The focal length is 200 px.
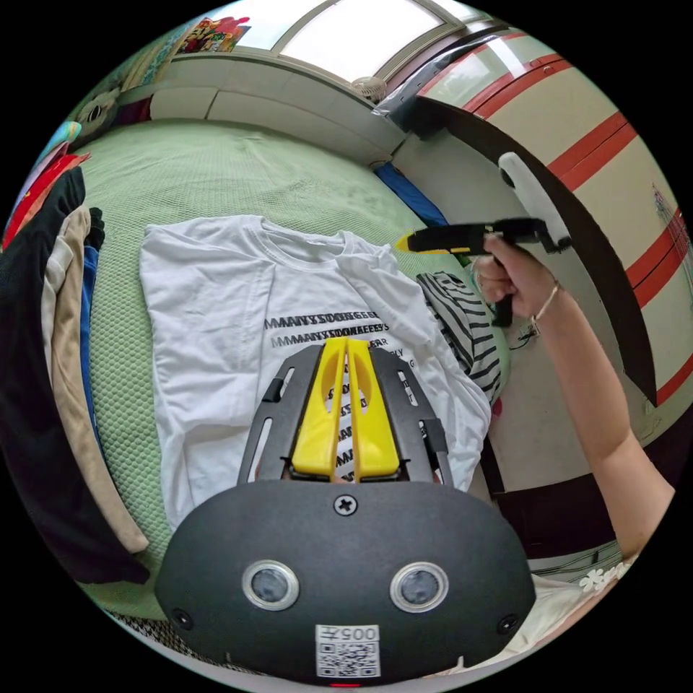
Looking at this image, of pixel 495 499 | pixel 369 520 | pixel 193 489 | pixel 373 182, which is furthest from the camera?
pixel 495 499

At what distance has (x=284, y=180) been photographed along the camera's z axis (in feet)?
1.360

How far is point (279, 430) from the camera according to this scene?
0.071m

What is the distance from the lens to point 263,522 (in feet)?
0.132

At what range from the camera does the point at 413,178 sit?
1.072 m

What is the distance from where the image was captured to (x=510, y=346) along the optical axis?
0.909 m

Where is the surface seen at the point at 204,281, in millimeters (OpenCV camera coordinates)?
(-174, -84, 196)

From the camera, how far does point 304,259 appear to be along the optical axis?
0.308 metres

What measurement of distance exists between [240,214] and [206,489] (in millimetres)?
395

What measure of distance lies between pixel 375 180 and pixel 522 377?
1443 millimetres

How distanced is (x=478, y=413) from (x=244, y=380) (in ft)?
1.328

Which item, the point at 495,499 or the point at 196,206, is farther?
the point at 495,499

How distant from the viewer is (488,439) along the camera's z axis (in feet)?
3.743

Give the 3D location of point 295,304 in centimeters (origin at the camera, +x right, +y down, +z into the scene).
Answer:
(-7.5, -6.3, 26.4)

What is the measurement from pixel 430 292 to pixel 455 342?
0.120 metres

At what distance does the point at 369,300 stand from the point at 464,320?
8.56 inches

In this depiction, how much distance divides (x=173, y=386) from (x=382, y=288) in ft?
1.178

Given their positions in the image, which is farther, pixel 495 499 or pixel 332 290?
pixel 495 499

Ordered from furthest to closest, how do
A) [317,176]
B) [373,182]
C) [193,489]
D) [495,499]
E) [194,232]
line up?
[495,499] → [373,182] → [317,176] → [194,232] → [193,489]

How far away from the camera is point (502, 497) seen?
3.648 ft

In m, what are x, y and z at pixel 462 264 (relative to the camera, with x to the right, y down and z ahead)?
(0.650, -0.508, 1.019)

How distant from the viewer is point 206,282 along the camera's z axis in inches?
7.74

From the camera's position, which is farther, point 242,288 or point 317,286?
point 317,286
